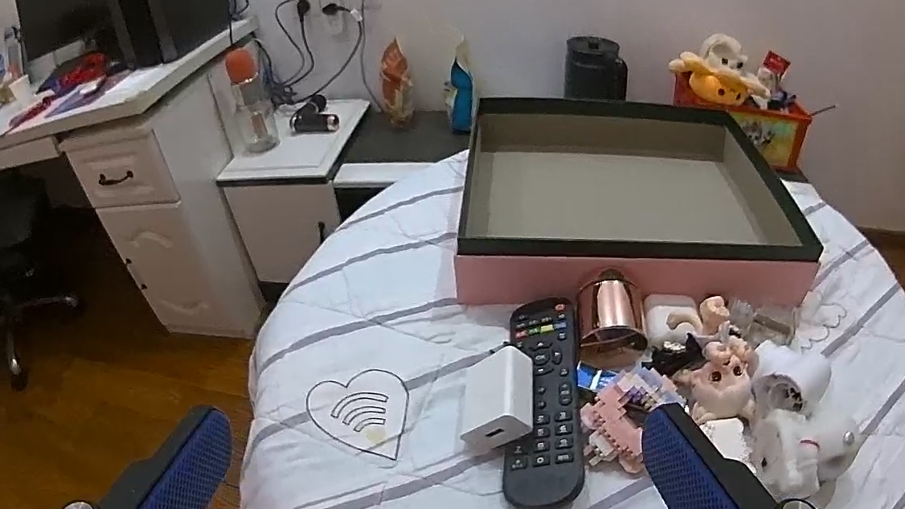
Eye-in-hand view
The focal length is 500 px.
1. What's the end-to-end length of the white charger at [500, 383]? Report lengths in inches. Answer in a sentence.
The estimated length of the white charger at [500, 383] is 2.3 inches.
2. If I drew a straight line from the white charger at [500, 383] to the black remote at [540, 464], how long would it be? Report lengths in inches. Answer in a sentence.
distance from the white charger at [500, 383] to the black remote at [540, 464] is roughly 2.0 inches
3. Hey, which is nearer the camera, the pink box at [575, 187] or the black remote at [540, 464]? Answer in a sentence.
From the camera's viewpoint, the closer of the pink box at [575, 187] and the black remote at [540, 464] is the black remote.
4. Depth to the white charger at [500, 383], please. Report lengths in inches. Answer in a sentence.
The white charger at [500, 383] appears at a camera distance of 10.7 inches.
